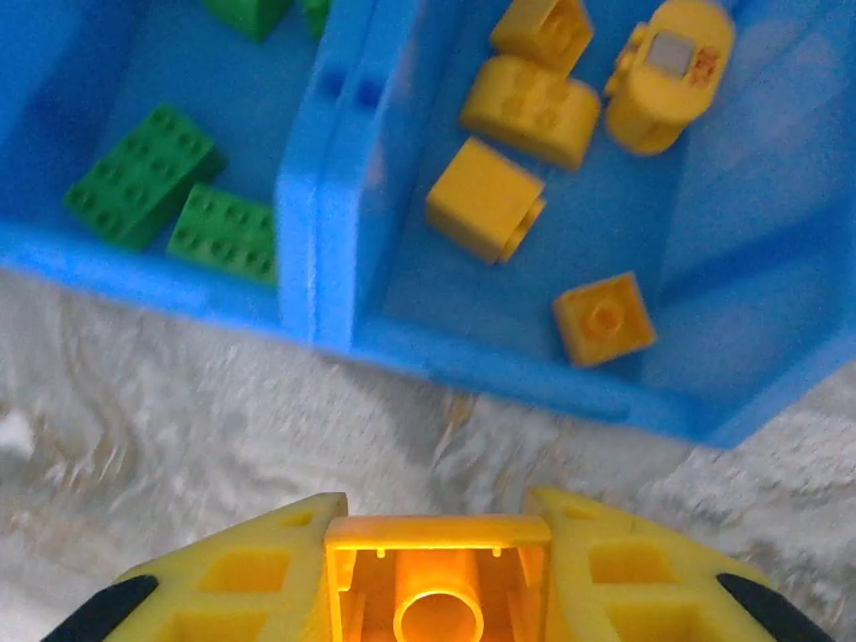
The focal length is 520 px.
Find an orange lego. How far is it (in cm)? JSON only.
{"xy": [602, 317], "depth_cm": 22.4}
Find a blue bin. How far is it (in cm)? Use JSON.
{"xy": [729, 226], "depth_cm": 20.4}
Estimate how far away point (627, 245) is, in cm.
25.0
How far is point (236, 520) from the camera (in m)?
0.228
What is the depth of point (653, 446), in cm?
23.9
